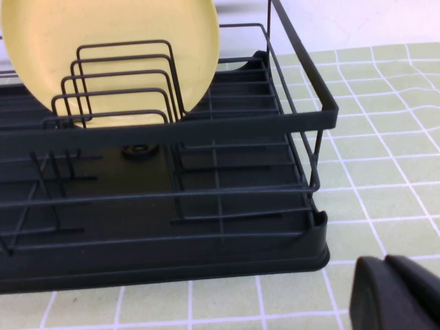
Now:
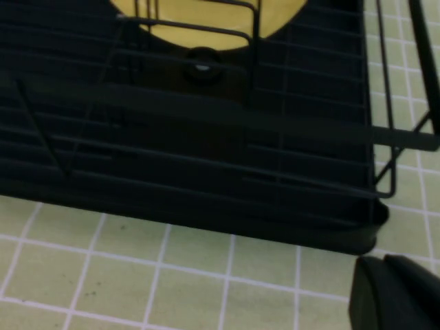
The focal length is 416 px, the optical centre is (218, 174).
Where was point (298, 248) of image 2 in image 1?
[256, 278]
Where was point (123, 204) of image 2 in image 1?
[71, 274]
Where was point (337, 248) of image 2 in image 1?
[293, 267]
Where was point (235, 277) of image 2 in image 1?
[198, 319]
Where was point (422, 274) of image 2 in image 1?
on the gripper
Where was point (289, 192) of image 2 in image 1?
[235, 226]
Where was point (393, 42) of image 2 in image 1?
[304, 98]
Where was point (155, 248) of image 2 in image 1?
[110, 311]
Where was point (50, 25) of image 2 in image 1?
out of view
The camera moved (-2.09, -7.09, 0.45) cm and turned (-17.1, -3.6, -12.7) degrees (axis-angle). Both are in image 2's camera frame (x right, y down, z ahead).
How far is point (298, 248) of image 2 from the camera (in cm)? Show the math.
Match in image 1: (256, 278)
Lens distortion: small
Without the rotation = (256, 278) rotated by (17.1, 3.6, 12.7) degrees = (271, 161)
Parallax in y = 161 - 248 = -87 px
Pixels from centre = 161 - 174 = -13 px
Depth = (focal length × move down - pixels from centre × move ahead) / parallax = (416 × (-7.09) - (-13) × 0.45) / (-87) = (-2949.44 - (-5.85)) / (-87) = -2943.59 / (-87) = 33.8 cm
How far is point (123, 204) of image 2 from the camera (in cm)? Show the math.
Match in image 1: (71, 274)
Lens distortion: small
Without the rotation = (71, 274) rotated by (17.1, 3.6, 12.7) degrees = (98, 118)
Parallax in y = 118 - 204 = -86 px
Pixels from centre = 118 - 174 = -56 px
Depth = (focal length × move down - pixels from centre × move ahead) / parallax = (416 × (-7.09) - (-56) × 0.45) / (-86) = (-2949.44 - (-25.2)) / (-86) = -2924.24 / (-86) = 34.0 cm
